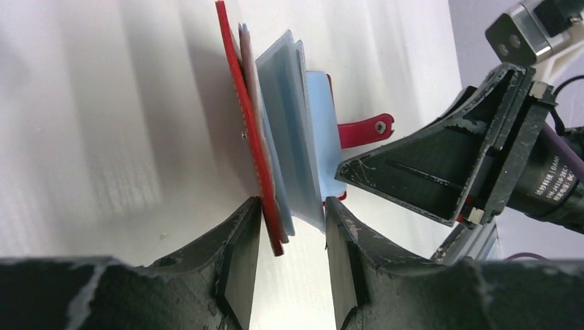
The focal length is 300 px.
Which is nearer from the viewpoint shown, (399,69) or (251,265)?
(251,265)

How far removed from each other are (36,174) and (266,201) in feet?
0.29

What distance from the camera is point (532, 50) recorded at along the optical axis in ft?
0.64

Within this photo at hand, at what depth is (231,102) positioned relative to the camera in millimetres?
179

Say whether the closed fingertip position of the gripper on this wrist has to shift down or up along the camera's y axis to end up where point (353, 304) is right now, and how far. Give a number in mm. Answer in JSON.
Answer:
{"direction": "down", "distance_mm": 17}

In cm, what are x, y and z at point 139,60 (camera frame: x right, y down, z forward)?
(-7.6, -5.1, 14.3)

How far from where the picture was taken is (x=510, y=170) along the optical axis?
17.0cm

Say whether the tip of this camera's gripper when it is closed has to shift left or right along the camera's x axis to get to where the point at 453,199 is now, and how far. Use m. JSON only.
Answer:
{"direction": "right", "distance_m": 0.097}

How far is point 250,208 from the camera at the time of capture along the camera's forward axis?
0.393ft

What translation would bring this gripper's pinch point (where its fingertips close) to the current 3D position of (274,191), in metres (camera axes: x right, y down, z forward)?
(-0.008, -0.007, -0.017)

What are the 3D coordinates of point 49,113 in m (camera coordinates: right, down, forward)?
(-0.099, -0.021, 0.118)

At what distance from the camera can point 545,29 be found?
18.8 centimetres

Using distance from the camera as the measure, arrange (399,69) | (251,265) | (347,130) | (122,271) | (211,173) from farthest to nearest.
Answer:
1. (399,69)
2. (347,130)
3. (211,173)
4. (251,265)
5. (122,271)

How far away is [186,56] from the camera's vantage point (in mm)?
161

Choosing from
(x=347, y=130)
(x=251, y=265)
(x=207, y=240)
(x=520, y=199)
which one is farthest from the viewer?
(x=347, y=130)

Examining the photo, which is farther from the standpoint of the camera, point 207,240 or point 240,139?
point 240,139

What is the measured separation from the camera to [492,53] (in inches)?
20.70

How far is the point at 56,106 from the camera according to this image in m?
0.12

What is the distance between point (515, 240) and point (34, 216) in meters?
0.74

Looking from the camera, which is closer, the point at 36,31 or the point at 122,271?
the point at 122,271

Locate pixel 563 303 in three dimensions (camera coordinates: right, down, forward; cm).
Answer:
(2.7, 1.4, 3.0)

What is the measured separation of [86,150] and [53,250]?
0.04 meters

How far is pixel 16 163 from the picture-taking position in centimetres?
11.0

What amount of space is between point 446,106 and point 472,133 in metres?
0.31

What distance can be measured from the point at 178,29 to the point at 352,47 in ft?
0.56

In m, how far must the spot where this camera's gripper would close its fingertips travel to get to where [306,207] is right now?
0.01

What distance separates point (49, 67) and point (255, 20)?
12.0 cm
